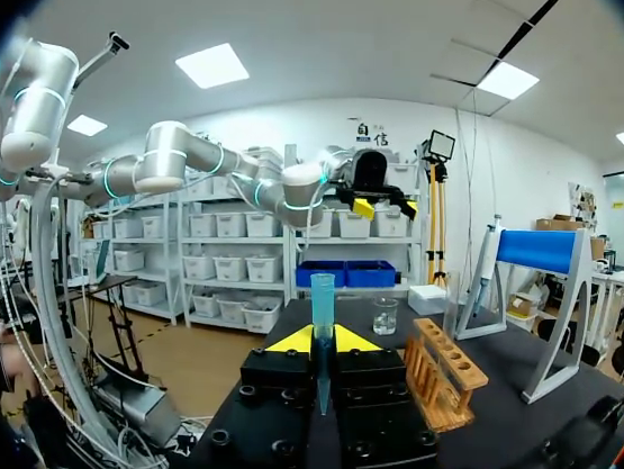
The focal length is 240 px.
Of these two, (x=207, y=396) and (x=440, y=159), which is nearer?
(x=207, y=396)

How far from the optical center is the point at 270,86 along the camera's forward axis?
2.257 meters

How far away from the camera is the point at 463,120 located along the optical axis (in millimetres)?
2347

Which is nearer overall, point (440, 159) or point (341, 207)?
point (440, 159)

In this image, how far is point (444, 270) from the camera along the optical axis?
2.394 m

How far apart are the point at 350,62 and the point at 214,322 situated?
2894mm

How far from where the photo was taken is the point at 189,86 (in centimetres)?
202.6

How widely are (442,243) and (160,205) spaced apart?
3166 millimetres

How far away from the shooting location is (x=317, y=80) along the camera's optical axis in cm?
218.2

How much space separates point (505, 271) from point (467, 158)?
4.979 ft

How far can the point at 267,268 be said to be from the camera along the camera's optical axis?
2.089m

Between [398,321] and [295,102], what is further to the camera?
[295,102]

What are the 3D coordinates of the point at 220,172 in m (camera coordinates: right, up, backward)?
(-0.299, 0.202, -0.718)

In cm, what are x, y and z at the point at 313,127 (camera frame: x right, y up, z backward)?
(0.1, 123.7, -255.6)

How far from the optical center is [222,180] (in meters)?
2.140

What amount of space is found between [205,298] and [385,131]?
2.680 meters

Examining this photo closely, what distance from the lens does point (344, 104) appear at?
8.244 feet

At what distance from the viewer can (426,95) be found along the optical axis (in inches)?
87.02

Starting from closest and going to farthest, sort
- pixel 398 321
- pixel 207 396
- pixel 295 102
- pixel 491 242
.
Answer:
pixel 491 242 < pixel 398 321 < pixel 207 396 < pixel 295 102

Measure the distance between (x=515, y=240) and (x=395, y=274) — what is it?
5.251 ft

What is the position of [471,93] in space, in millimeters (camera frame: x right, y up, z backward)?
(1831, 1675, -1939)

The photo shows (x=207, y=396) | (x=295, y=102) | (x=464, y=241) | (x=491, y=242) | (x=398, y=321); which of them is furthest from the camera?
(x=295, y=102)

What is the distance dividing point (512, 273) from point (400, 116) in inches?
90.15
